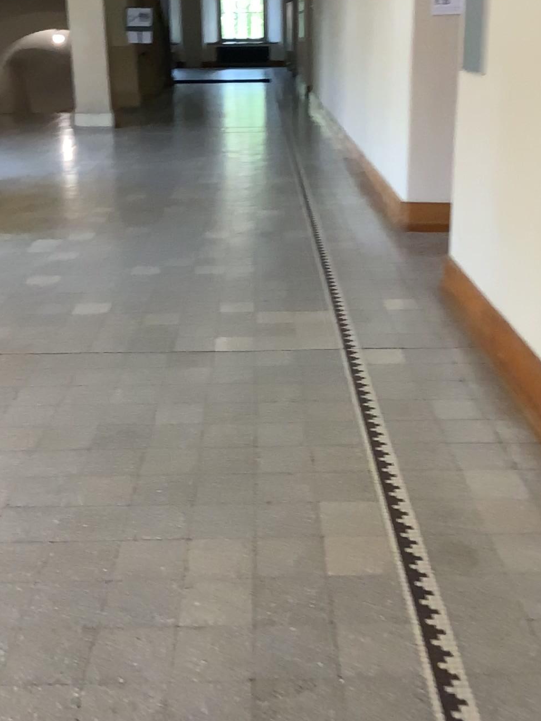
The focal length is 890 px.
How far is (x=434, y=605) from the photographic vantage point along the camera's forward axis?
2.40 meters

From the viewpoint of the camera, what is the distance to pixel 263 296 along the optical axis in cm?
497

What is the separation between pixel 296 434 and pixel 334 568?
0.87 meters

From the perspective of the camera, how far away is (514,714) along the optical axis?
205cm

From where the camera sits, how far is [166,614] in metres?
2.39

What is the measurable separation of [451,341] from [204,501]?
6.04 ft

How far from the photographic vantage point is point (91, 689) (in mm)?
2135

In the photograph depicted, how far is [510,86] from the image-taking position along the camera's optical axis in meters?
3.64

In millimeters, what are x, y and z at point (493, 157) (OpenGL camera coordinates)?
(998, 906, -3933)

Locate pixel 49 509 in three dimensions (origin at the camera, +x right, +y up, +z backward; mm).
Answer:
(-700, -470, -2881)

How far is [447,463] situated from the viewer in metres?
3.15

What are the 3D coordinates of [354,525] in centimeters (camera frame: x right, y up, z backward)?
(26, -50, -278)

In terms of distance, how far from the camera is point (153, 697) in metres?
2.11

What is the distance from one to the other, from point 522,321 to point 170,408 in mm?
1459

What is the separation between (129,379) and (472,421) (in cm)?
146

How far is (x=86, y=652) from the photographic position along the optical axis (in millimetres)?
2257
